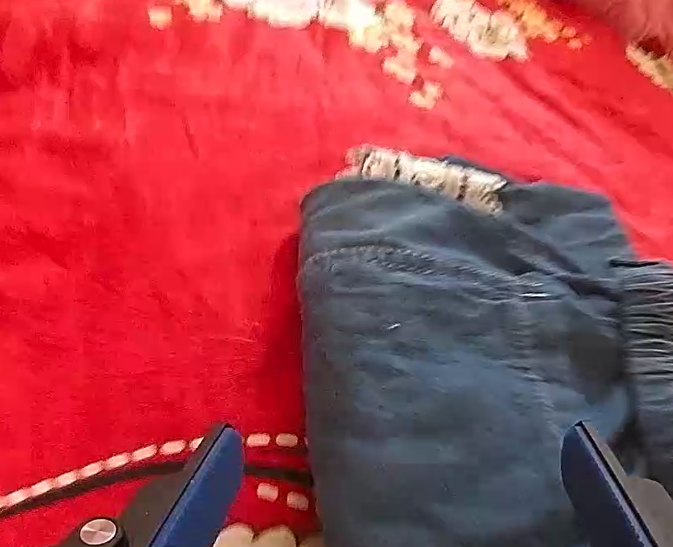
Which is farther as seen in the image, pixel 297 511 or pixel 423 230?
pixel 423 230

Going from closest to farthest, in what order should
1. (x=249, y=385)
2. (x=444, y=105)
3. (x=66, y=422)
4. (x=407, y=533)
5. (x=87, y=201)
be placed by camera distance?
1. (x=407, y=533)
2. (x=66, y=422)
3. (x=249, y=385)
4. (x=87, y=201)
5. (x=444, y=105)

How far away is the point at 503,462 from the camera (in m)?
0.13

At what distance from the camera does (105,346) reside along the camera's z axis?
159 millimetres

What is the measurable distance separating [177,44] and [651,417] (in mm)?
313

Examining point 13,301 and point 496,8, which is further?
point 496,8

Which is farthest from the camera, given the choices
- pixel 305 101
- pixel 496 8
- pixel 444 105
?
pixel 496 8

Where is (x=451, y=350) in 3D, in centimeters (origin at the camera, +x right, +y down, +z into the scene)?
(3.4, 2.3, 14.9)

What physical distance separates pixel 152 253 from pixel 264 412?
0.249 ft

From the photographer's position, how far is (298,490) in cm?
14.4

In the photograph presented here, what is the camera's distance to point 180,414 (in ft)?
0.49

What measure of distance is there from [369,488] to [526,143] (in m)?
0.27

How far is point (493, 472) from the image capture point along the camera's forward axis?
12.5 cm

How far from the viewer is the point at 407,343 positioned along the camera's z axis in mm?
149

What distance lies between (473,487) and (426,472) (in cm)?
1.3

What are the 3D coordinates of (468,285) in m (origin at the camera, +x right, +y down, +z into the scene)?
(0.043, 0.004, 0.164)

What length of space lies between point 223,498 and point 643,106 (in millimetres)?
556

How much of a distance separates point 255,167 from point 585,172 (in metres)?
0.23

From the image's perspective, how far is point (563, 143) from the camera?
342 millimetres

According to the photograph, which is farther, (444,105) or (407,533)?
(444,105)

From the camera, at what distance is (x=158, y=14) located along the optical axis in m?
0.30

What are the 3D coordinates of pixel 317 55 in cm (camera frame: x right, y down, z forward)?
(-1.5, -14.1, 30.9)

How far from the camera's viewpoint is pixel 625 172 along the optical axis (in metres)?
0.35
